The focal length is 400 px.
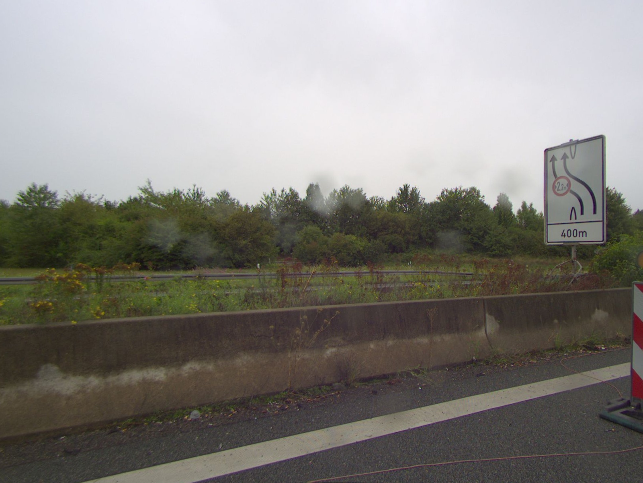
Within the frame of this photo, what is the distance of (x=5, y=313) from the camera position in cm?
398

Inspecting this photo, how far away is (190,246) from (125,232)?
5045 mm

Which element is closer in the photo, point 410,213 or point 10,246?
point 10,246

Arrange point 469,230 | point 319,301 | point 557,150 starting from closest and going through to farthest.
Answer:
point 319,301
point 557,150
point 469,230

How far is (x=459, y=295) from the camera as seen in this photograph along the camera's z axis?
5230mm

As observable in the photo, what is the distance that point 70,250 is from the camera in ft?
112

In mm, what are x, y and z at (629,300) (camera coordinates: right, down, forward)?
(2853, 519, 3559)

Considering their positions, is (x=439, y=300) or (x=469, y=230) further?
(x=469, y=230)

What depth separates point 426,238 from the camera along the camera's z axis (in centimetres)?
6269

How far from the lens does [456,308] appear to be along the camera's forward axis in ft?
17.0

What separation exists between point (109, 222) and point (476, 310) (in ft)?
121

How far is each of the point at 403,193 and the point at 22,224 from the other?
55.3 m

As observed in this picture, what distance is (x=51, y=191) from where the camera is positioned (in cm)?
3703

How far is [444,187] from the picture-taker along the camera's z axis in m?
65.3

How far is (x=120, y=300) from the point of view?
4499 mm

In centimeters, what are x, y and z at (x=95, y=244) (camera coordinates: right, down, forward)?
(-1907, 29, 3416)

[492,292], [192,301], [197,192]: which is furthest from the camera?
[197,192]

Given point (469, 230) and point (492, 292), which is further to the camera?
point (469, 230)

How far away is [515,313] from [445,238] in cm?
5911

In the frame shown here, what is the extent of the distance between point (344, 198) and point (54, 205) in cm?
3788

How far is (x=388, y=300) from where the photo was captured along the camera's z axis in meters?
4.84

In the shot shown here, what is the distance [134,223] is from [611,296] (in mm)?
34246

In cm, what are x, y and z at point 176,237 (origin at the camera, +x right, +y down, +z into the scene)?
(-1180, -33, 3268)
